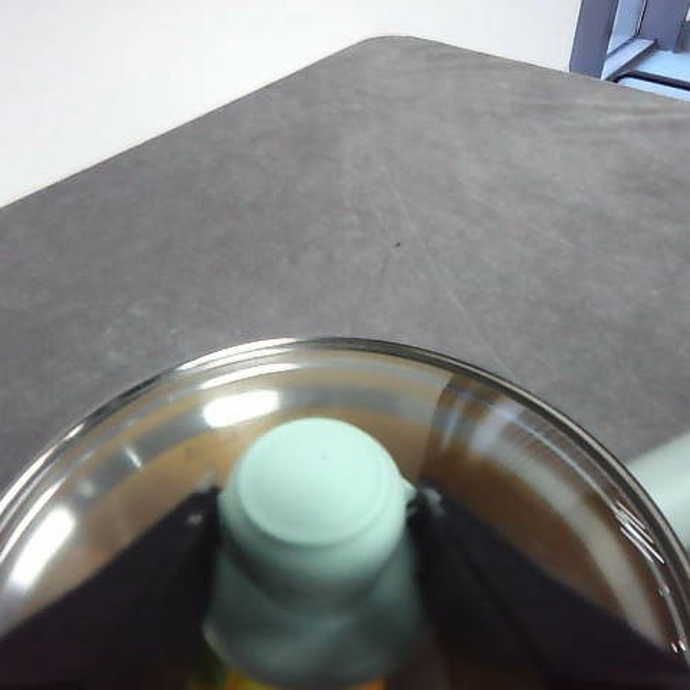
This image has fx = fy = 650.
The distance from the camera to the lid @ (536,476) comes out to 17.0 cm.
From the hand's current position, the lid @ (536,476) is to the right.
